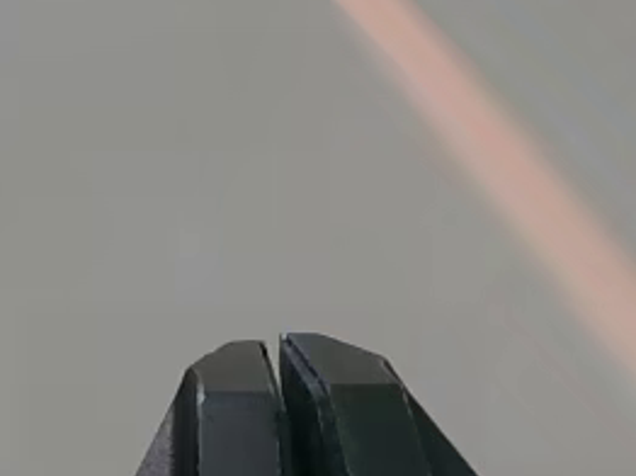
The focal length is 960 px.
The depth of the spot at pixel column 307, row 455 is 78mm.
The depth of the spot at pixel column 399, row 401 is 80mm.
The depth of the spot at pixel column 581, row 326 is 245mm.
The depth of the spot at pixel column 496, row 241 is 261mm.
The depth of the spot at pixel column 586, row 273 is 258mm.
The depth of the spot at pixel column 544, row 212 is 272mm.
